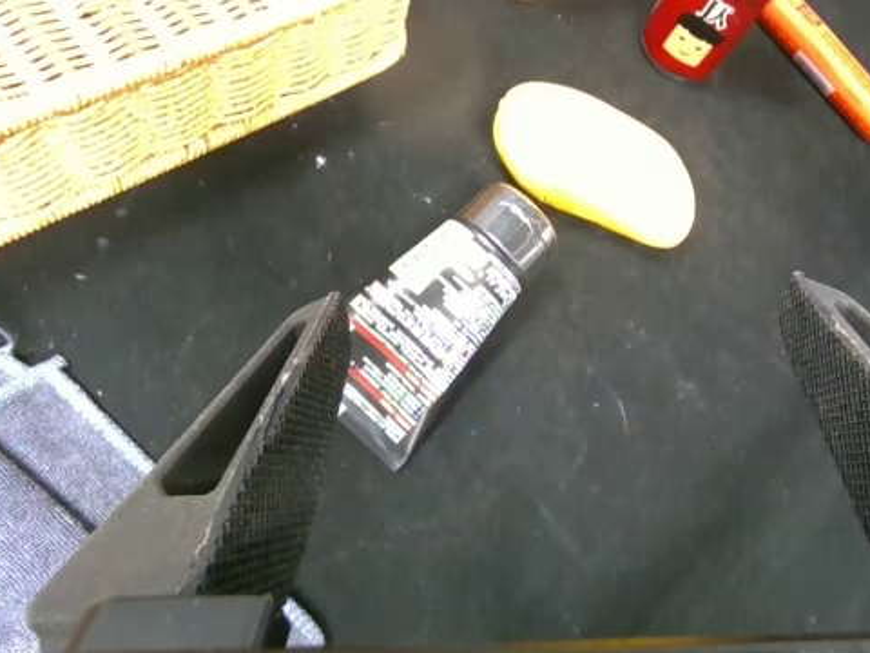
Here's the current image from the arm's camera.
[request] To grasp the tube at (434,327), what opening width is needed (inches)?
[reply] Probably around 2.1 inches.
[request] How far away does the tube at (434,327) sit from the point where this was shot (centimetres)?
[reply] 25.9 centimetres.
